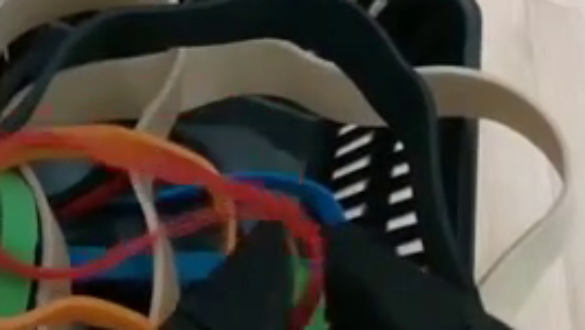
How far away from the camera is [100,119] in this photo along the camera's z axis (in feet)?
0.467

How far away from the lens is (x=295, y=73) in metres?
0.153

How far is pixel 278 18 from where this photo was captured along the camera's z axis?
143 mm

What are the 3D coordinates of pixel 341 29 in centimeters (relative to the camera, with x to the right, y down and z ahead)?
(0.9, -2.7, 14.0)

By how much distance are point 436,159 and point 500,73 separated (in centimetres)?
13.0

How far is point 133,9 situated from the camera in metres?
0.135

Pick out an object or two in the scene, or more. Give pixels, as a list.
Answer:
- wide tan band (491, 168)
- rubber bands (42, 245)

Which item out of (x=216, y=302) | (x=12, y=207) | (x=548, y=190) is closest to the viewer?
(x=216, y=302)

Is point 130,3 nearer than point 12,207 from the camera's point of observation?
No

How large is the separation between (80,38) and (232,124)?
0.202ft

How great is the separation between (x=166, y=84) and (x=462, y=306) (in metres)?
0.084

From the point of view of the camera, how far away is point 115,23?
13.4 cm

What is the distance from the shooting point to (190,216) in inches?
5.22

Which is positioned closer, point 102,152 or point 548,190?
point 102,152

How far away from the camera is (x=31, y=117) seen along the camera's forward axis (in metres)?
0.126

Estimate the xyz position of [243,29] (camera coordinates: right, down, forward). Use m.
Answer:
(-0.010, -0.028, 0.144)

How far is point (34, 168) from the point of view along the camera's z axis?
0.421 ft
